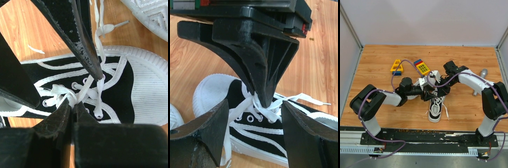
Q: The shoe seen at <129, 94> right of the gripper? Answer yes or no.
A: yes
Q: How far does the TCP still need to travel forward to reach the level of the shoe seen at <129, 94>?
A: 0.9cm
